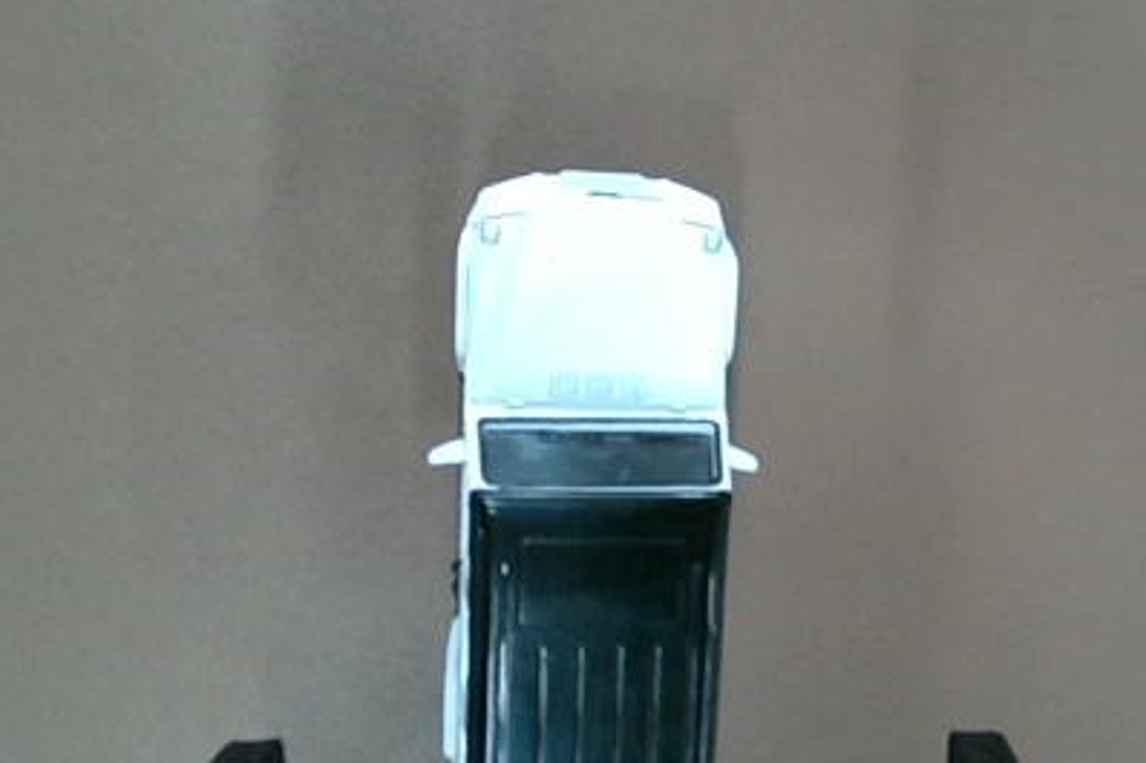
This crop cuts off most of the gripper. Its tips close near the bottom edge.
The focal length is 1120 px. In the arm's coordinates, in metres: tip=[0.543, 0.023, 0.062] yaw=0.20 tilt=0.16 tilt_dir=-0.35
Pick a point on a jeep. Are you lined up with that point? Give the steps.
Jeep: at (591, 588)
Spot straight below the gripper: (613, 683)
Gap right in the picture ≈ -0.004 m
Gap up in the picture ≈ 0.017 m
Picture right, in the arm's axes = (cos(yaw), sin(yaw)) = (cos(0.20), sin(0.20)) = (0.980, 0.199)
Picture up, in the arm's axes = (-sin(yaw), cos(yaw)) = (-0.199, 0.980)
Move = gap right × picture right + gap up × picture up = -0.004 × (0.980, 0.199) + 0.017 × (-0.199, 0.980) = (-0.007, 0.016) m
Goal = tip + move = (0.543, 0.023) + (-0.007, 0.016) = (0.536, 0.039) m
Distance to move = √((-0.007)² + 0.016²) = 0.017 m
Lined up (within 0.02 m)? 0.017 < 0.02, so yes
